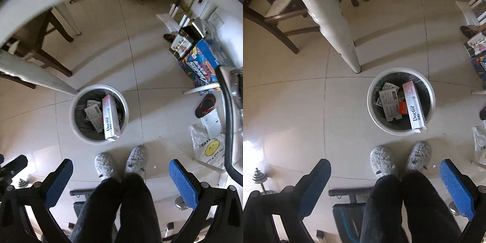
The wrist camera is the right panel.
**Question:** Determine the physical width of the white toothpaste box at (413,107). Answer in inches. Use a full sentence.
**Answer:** The physical width of the white toothpaste box at (413,107) comes out to 2.0 in.

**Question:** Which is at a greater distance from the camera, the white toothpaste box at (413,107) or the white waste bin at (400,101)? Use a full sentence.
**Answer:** Ranking the white toothpaste box at (413,107) and the white waste bin at (400,101) by depth, the farther comes out as the white waste bin.

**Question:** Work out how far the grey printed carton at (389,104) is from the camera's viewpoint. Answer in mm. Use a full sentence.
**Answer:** The range from the camera to the grey printed carton at (389,104) is 600 mm.

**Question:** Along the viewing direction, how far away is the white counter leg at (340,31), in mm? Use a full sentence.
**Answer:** From where the picture was taken, the white counter leg at (340,31) is about 303 mm away.

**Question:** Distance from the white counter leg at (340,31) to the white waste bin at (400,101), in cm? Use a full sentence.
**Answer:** A string stretched from the white waste bin at (400,101) to the white counter leg at (340,31) would measure 38.3 cm.

